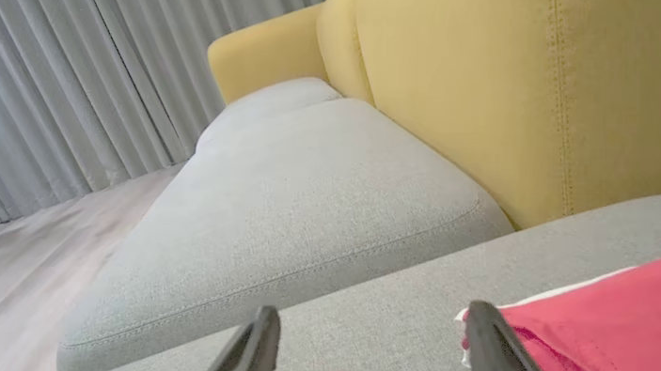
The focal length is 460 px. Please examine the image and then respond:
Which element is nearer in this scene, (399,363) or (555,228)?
(399,363)

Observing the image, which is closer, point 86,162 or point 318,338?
point 318,338

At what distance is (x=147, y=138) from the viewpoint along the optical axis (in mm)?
3537

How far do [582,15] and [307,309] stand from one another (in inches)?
13.40

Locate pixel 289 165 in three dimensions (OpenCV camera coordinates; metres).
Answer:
(-0.065, -0.029, 0.772)

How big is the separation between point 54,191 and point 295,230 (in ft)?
11.821

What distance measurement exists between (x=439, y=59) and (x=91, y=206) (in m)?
2.906

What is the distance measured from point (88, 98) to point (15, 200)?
3.131ft

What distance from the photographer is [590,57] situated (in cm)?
42.1

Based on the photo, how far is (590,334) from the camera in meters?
0.148

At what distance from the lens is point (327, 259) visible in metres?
0.493

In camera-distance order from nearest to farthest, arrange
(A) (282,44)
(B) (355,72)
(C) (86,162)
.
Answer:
(B) (355,72) → (A) (282,44) → (C) (86,162)

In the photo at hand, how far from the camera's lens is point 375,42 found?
4.003 ft

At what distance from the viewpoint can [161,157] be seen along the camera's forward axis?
357.9 centimetres

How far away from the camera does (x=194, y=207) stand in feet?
2.342

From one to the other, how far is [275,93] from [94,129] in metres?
1.943

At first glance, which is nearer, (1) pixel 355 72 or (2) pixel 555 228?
(2) pixel 555 228

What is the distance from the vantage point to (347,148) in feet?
2.591

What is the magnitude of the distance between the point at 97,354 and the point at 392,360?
38.7cm

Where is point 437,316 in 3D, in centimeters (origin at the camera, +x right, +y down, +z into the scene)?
(6.5, 7.8, 26.7)

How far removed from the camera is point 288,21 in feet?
8.771

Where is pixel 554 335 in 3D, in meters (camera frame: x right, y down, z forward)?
(0.078, 0.051, 0.150)

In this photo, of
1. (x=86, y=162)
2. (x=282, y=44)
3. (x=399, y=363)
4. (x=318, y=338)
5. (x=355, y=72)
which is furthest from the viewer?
(x=86, y=162)
